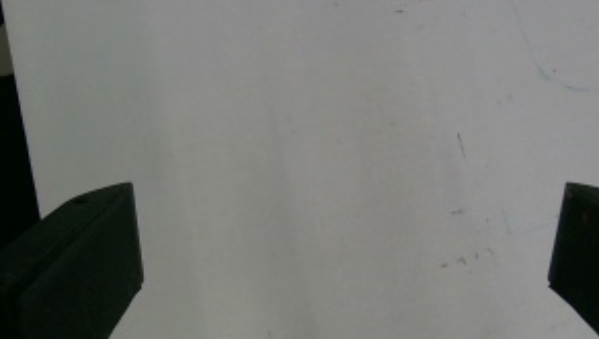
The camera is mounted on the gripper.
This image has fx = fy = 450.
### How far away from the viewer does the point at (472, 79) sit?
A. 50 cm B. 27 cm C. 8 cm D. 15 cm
B. 27 cm

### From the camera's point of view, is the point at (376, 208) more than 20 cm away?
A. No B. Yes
B. Yes

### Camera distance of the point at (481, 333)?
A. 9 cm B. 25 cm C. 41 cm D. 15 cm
B. 25 cm

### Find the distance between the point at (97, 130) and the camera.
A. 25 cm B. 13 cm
A. 25 cm

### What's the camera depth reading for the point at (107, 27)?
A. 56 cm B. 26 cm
B. 26 cm

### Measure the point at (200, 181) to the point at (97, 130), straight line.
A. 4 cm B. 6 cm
B. 6 cm

